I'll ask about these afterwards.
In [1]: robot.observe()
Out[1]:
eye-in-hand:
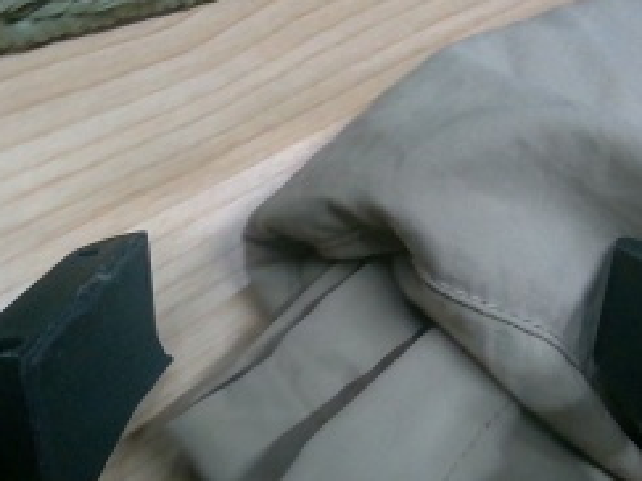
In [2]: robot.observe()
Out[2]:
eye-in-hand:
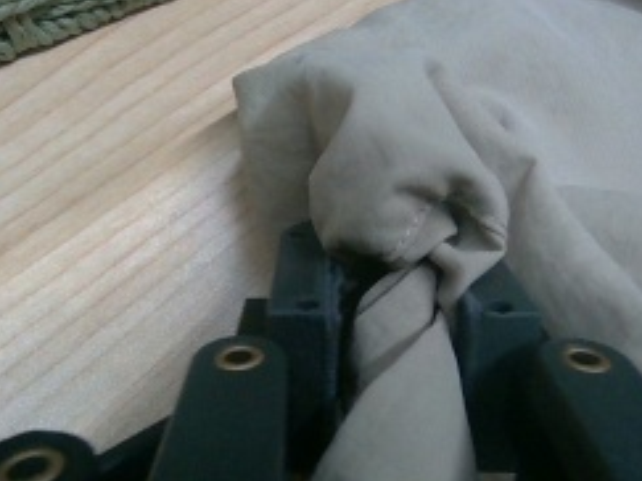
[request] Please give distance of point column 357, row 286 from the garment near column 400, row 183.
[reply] 0.018 m
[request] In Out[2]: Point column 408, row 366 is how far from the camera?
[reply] 0.076 m
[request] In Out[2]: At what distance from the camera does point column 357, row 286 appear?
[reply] 0.091 m
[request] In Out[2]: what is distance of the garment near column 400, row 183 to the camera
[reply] 0.085 m
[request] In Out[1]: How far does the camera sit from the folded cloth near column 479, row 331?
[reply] 0.089 m
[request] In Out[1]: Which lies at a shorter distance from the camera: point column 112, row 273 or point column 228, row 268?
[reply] point column 112, row 273
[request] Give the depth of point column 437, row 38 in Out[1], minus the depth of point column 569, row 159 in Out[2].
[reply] 0.042 m
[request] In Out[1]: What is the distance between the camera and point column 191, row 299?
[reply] 0.099 m
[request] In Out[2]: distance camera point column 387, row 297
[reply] 0.086 m
